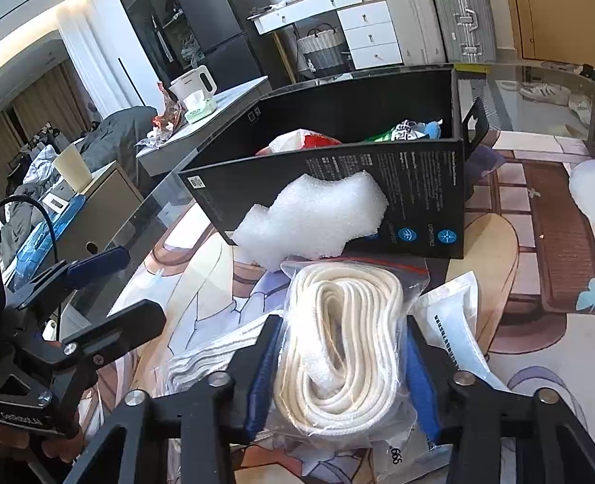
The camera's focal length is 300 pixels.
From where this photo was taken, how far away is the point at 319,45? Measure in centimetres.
Somewhere near 181.6 centimetres.
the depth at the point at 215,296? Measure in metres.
0.203 metres, roughly.
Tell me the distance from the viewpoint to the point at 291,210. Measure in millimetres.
142 millimetres.
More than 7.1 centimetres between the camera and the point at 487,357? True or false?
true
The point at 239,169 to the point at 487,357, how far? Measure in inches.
The distance is about 6.3 inches.
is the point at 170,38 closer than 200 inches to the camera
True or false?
true
